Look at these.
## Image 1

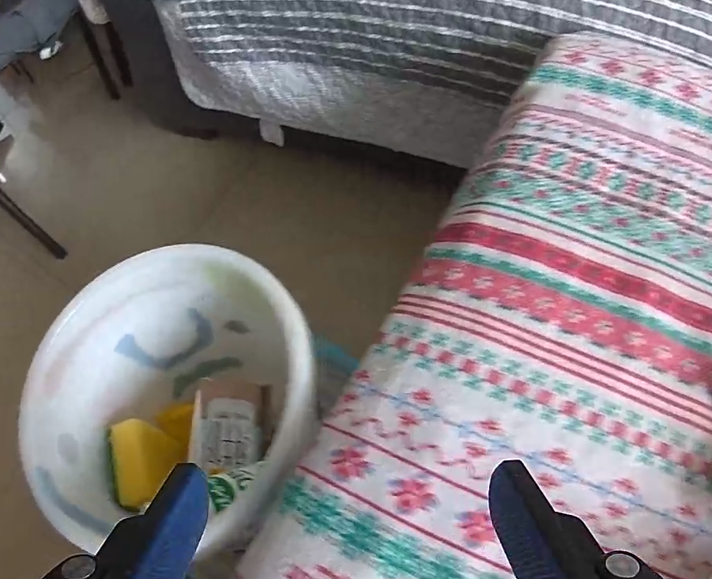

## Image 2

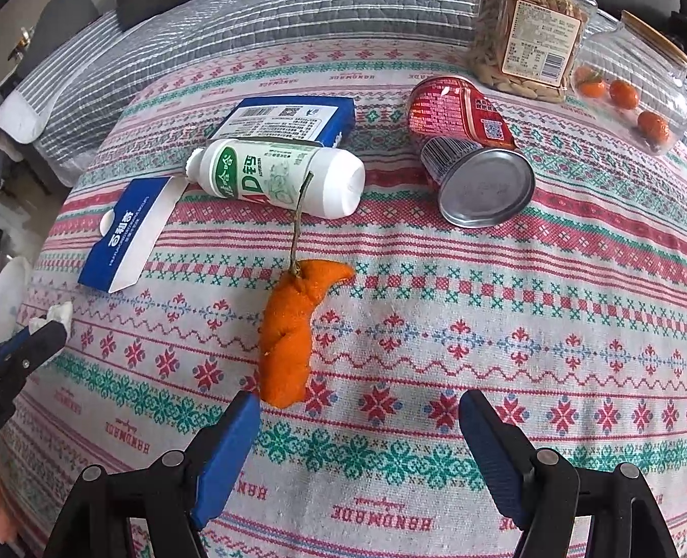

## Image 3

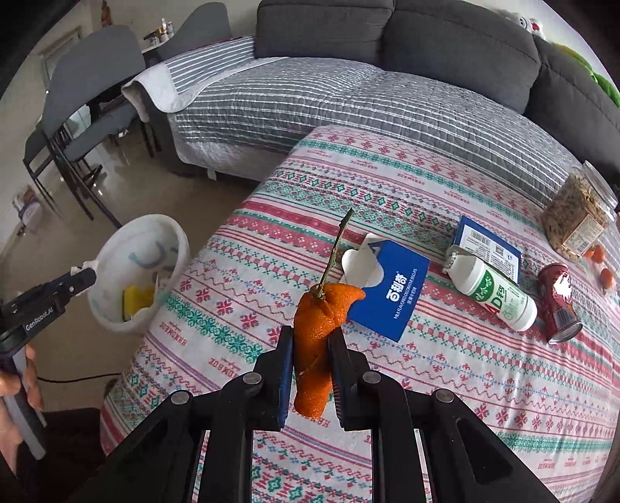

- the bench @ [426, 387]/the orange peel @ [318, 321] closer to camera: orange peel
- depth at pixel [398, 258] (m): 0.207
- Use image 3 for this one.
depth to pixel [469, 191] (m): 0.282
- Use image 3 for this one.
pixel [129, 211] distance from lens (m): 0.800
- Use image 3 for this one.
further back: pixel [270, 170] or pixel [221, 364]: pixel [270, 170]
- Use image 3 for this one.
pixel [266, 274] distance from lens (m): 0.225
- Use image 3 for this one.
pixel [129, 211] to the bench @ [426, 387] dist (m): 1.155
